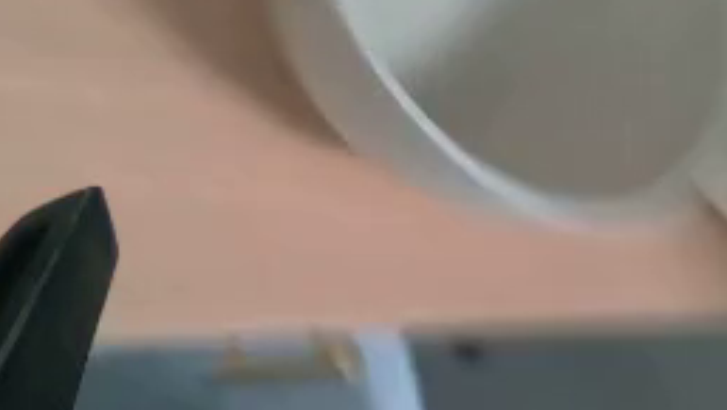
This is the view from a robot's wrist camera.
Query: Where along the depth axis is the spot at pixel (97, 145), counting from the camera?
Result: It's about 21.0 centimetres away.
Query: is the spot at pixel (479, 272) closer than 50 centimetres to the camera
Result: yes
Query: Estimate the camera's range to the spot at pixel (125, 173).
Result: Looks like 21.2 centimetres.
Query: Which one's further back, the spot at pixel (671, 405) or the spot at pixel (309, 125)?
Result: the spot at pixel (671, 405)
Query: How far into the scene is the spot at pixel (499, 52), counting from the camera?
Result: Close to 27.6 centimetres.
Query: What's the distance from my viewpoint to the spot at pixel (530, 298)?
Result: Estimated at 27.1 centimetres.
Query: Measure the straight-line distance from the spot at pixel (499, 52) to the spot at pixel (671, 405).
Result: I get 53.6 centimetres.
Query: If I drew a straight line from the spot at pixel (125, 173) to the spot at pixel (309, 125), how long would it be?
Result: Roughly 5.2 centimetres in a straight line.
